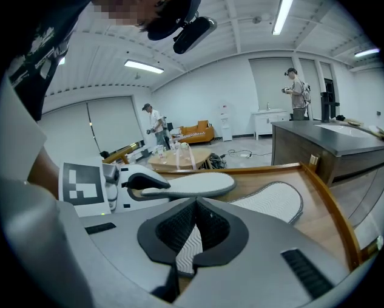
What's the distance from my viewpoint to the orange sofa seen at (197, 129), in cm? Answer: About 321.2 centimetres
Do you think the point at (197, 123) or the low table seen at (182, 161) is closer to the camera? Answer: The low table seen at (182, 161)
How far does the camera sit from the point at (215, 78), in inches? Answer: About 93.9 inches
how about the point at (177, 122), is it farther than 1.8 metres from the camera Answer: Yes
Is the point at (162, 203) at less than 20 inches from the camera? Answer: Yes
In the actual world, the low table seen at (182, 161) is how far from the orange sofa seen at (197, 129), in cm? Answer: About 243.0 centimetres
